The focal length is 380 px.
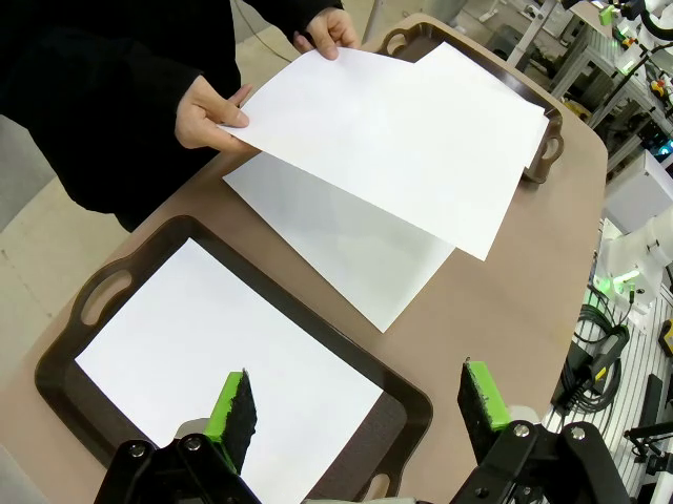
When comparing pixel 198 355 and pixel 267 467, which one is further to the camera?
pixel 198 355

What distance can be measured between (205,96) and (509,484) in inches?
14.92

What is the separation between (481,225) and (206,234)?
30.8 centimetres

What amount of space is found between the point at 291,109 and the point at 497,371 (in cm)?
41.8

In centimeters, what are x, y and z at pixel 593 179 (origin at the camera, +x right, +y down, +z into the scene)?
(56.1, -17.2, 68.6)

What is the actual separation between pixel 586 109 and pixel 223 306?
2.444m

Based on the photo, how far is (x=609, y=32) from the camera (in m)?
1.321

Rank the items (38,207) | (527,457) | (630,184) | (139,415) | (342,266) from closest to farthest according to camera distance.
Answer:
(527,457) < (139,415) < (342,266) < (38,207) < (630,184)

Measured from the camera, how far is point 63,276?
120.5cm

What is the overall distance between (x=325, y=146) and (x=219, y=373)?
0.865ft

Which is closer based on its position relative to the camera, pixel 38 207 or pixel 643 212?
pixel 38 207

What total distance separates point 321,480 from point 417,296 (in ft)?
0.844

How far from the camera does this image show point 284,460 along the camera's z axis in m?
0.368

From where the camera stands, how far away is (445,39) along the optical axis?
739 mm

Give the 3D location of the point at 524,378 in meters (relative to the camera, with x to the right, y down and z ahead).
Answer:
(0.264, 0.170, 0.473)

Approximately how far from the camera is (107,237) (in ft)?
4.298

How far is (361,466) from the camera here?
15.04 inches

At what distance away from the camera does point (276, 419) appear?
38.4 centimetres

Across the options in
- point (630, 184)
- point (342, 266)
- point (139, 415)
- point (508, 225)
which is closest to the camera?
point (139, 415)

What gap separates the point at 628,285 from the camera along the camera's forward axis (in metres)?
0.712

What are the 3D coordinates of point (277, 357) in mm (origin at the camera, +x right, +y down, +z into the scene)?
(-66, 112, 412)

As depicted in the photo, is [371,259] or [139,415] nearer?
[139,415]

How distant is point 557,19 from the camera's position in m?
2.554
